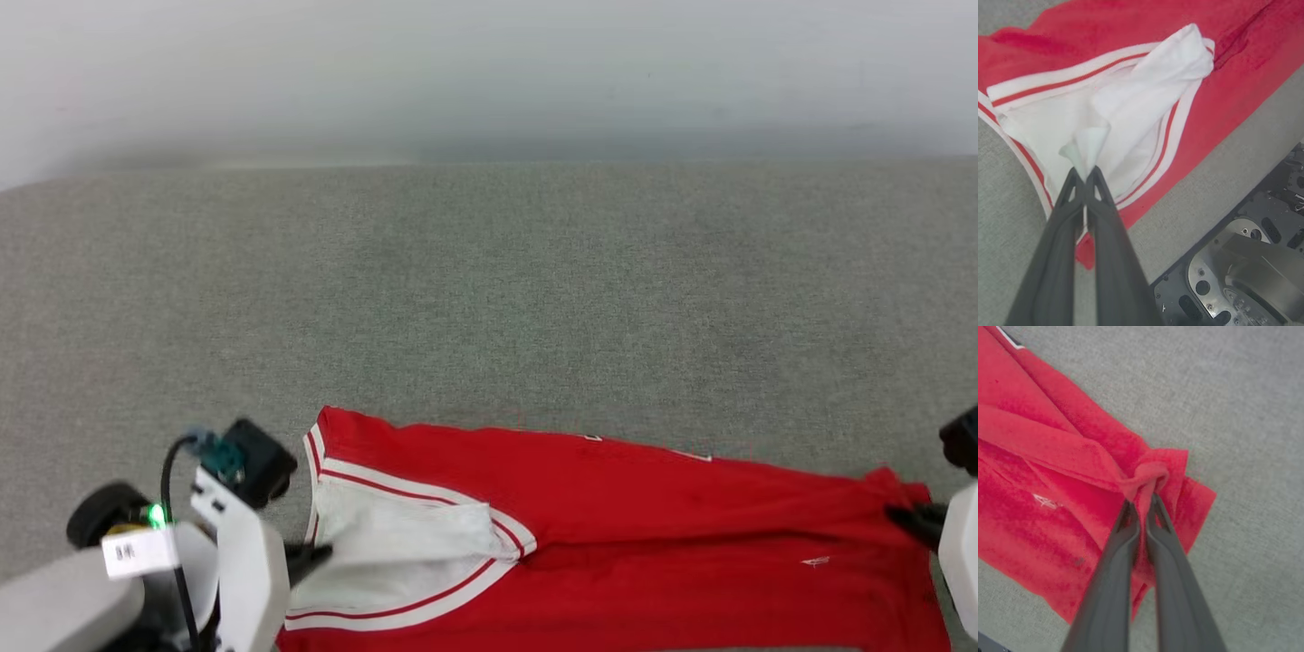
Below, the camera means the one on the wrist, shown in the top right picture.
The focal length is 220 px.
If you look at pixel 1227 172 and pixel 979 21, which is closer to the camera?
pixel 979 21

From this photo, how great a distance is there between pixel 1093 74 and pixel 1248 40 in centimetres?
15.2

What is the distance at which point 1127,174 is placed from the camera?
17.1cm

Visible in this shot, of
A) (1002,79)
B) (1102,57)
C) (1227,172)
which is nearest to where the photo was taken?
(1002,79)

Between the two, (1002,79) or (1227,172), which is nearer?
(1002,79)

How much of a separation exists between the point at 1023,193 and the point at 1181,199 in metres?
0.14

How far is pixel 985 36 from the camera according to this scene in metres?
0.14

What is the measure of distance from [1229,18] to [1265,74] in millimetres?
63

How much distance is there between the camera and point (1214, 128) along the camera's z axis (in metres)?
0.21

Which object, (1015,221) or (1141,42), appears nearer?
(1015,221)

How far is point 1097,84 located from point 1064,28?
0.05m

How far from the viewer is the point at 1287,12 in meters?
0.24

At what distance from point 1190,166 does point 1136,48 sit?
0.11 metres

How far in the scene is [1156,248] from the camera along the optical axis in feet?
0.69

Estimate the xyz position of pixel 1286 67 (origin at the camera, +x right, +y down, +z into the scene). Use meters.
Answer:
(0.144, -0.096, 0.247)

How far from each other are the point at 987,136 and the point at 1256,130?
0.822 feet

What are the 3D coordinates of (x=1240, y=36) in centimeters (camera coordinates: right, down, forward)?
(9.1, -11.8, 21.9)

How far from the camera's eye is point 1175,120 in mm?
186

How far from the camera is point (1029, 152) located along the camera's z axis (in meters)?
0.15

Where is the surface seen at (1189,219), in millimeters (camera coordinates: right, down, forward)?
(45, 53, 224)

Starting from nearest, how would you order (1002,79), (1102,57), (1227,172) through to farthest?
1. (1002,79)
2. (1102,57)
3. (1227,172)

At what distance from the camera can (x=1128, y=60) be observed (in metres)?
0.18

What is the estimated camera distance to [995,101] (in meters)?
0.14
